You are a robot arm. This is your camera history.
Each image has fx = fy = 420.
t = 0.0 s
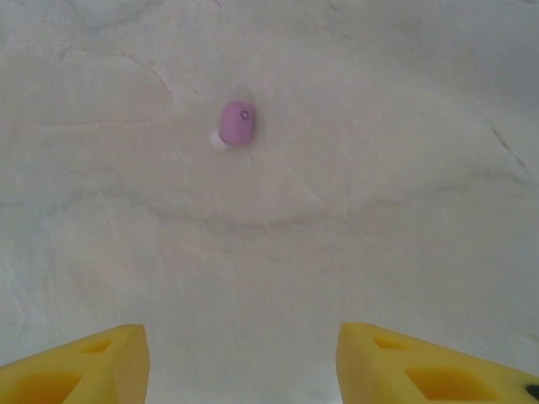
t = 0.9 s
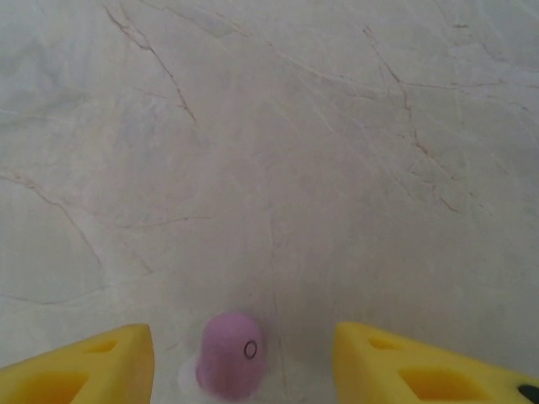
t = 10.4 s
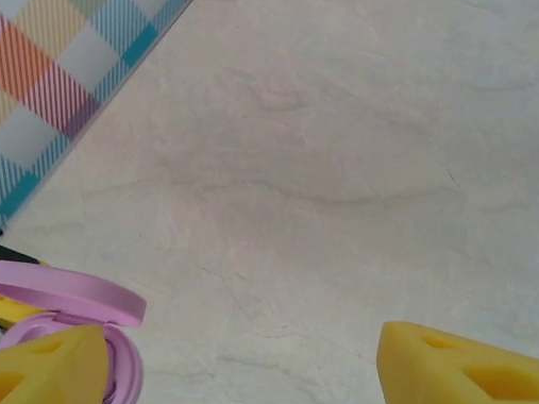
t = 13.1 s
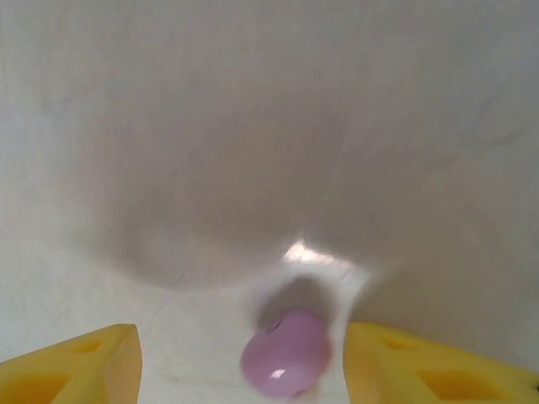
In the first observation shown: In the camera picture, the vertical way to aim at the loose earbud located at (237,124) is up.
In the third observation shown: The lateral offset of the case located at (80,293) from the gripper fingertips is 0.052 m to the left.
